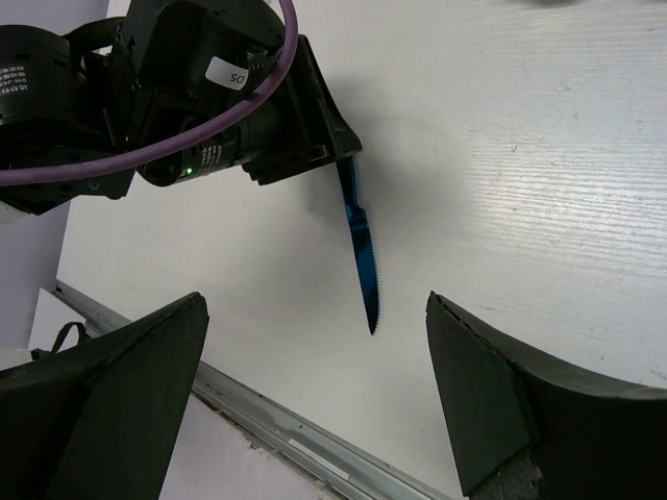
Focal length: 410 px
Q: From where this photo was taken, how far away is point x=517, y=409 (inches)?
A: 3.0 inches.
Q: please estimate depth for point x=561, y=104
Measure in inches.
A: 12.1 inches.
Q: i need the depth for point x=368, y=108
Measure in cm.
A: 40.2 centimetres.
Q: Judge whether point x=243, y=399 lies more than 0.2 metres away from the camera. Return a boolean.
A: True
